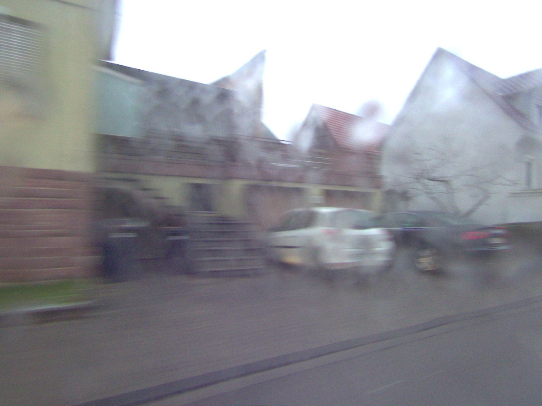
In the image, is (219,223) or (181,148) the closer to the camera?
(219,223)

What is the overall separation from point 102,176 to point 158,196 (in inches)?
49.5

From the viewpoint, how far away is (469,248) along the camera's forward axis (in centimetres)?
713

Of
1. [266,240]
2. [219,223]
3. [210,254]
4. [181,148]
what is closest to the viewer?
[210,254]

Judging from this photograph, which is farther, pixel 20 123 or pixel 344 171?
pixel 344 171

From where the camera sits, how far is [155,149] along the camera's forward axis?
30.1 ft

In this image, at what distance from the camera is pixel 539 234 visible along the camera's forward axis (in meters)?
10.2

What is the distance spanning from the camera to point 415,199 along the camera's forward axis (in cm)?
1920

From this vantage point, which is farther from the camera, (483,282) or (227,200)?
(227,200)

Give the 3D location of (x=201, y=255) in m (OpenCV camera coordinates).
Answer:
(-1.51, 1.08, 7.14)

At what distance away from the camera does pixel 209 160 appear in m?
10.5

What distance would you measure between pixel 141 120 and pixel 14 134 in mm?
3989

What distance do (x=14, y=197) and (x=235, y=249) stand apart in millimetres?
4202

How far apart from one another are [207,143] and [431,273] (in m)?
6.78

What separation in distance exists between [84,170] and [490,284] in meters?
7.95

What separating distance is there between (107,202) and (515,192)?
1611 centimetres

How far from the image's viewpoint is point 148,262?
8.02 metres

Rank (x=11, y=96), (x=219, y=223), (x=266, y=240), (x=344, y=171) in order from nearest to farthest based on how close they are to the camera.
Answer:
(x=11, y=96), (x=219, y=223), (x=266, y=240), (x=344, y=171)

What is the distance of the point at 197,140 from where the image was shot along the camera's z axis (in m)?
9.74

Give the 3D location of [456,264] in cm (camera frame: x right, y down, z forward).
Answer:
(466, 149, 855)

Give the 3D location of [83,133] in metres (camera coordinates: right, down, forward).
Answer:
(-3.28, -1.17, 5.73)

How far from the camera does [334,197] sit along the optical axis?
1161cm

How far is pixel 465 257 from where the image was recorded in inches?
282
